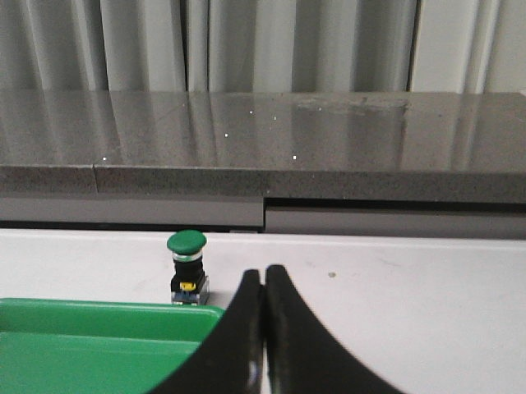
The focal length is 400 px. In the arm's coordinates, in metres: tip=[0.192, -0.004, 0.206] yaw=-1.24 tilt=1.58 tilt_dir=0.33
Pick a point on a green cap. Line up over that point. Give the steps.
Green cap: at (186, 242)
Spot straight below the gripper: below the picture
Offset right in the picture: about -0.078 m
Offset up in the picture: about 0.250 m
Picture right, in the arm's axes = (cos(yaw), sin(yaw)) = (cos(-1.24), sin(-1.24)) = (0.325, -0.946)
Picture up, in the arm's axes = (-sin(yaw), cos(yaw)) = (0.946, 0.325)
Move = offset right * picture right + offset up * picture up = -0.078 * (0.325, -0.946) + 0.250 * (0.946, 0.325) = (0.211, 0.155) m
New position = tip + move = (0.192, -0.004) + (0.211, 0.155) = (0.403, 0.151) m
Length of the move = sqrt(0.211^2 + 0.155^2) = 0.262 m
Lined up to begin with (within 0.02 m)? 0.262 >= 0.02, so no
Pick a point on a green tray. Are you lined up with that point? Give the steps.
Green tray: at (61, 346)
Spot straight below the gripper: below the picture
Offset right in the picture: about -0.188 m
Offset up in the picture: about 0.198 m
Picture right, in the arm's axes = (cos(yaw), sin(yaw)) = (cos(-1.24), sin(-1.24)) = (0.325, -0.946)
Picture up, in the arm's axes = (-sin(yaw), cos(yaw)) = (0.946, 0.325)
Move = offset right * picture right + offset up * picture up = -0.188 * (0.325, -0.946) + 0.198 * (0.946, 0.325) = (0.126, 0.242) m
New position = tip + move = (0.192, -0.004) + (0.126, 0.242) = (0.318, 0.238) m
Length of the move = sqrt(0.126^2 + 0.242^2) = 0.273 m
Lined up (within 0.02 m)? 0.273 >= 0.02, so no
